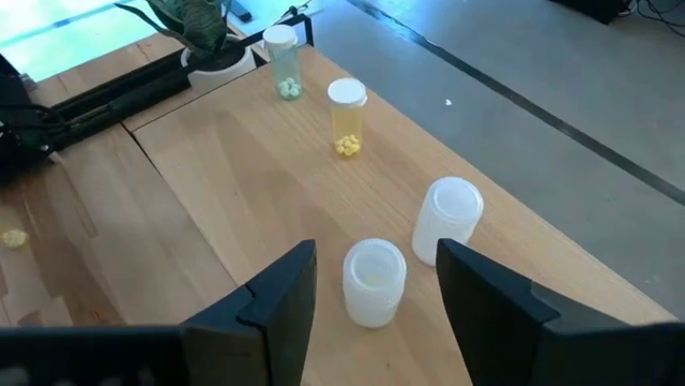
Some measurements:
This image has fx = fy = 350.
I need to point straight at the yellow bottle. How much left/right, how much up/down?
left by 14 mm, up by 39 mm
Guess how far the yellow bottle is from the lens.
242 mm
